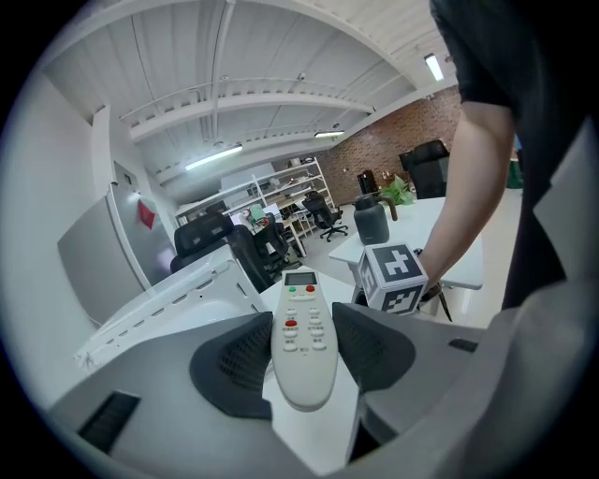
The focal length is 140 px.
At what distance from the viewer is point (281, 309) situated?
0.096 metres

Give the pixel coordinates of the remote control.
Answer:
(301, 327)

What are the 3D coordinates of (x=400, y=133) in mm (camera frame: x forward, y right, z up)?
(3002, 2845, 2989)

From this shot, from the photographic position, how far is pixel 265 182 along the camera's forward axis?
11.541 feet

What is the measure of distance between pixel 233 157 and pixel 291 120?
1703 millimetres

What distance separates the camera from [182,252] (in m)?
0.636

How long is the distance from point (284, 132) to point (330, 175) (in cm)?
277.4

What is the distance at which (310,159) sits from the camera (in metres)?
3.798

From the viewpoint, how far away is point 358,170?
457.1 centimetres

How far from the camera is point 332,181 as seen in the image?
5537 millimetres

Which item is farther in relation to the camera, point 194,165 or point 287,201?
point 287,201

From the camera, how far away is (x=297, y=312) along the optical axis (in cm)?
9.4

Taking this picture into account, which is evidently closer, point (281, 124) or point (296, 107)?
point (296, 107)

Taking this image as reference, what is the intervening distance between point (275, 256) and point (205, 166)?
9.483 ft

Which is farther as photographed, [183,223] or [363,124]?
[363,124]

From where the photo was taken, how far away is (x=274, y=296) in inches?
20.13

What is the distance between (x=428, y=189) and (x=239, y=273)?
1604 mm

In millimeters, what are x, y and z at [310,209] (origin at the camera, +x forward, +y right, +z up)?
(2675, 175, 538)
